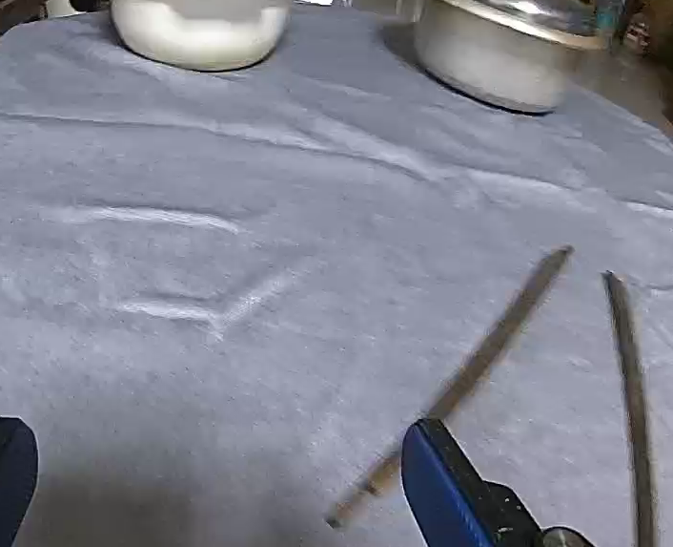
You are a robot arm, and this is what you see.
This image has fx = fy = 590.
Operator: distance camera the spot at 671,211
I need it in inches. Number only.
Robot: 19
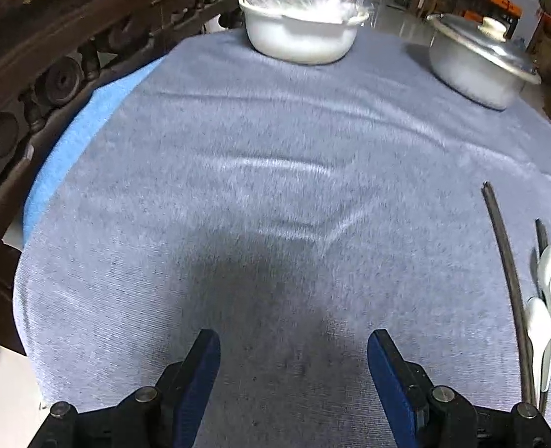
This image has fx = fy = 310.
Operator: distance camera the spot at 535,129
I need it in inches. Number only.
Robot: 15
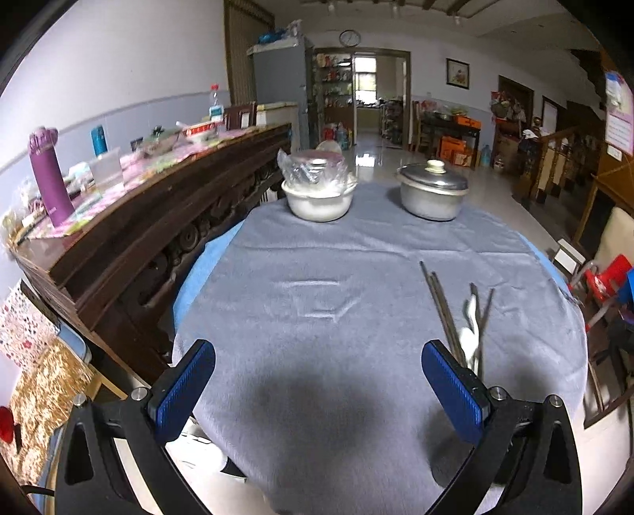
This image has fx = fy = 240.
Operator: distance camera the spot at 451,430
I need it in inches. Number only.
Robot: 8
